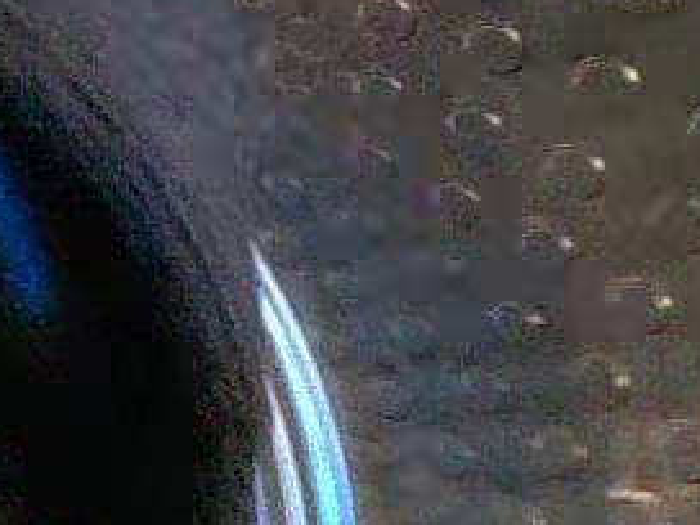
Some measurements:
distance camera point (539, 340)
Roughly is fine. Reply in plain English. In this image, the depth of point (539, 340) is roughly 36 cm.
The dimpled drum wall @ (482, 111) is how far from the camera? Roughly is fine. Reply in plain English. The distance from the camera to the dimpled drum wall @ (482, 111) is 32 cm.
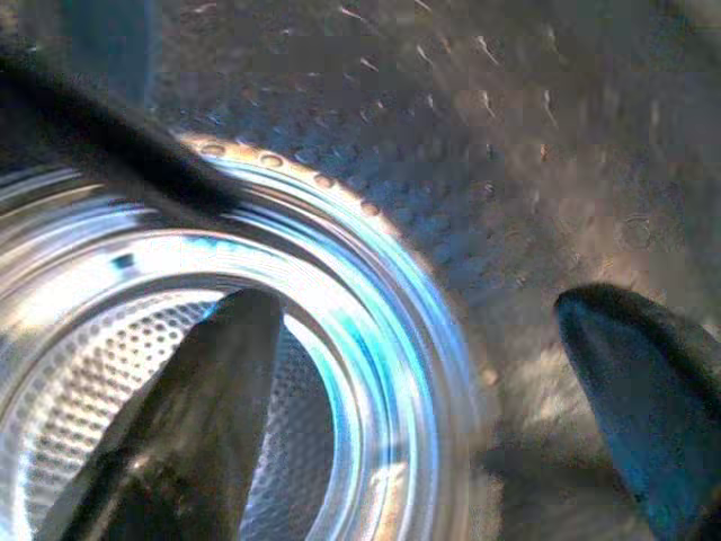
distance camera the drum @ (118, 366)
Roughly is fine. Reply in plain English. In this image, the depth of the drum @ (118, 366) is roughly 44 cm.
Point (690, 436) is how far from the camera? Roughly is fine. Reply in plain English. The distance from the camera to point (690, 436) is 6 cm.
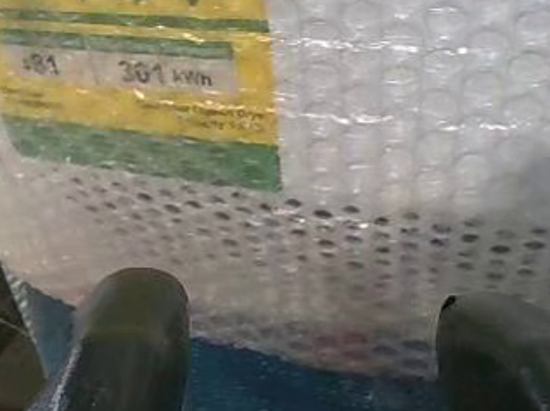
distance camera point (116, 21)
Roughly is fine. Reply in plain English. In this image, the depth of point (116, 21) is roughly 16 cm.
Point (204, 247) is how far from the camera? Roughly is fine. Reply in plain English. The distance from the camera to point (204, 247) is 21 cm.
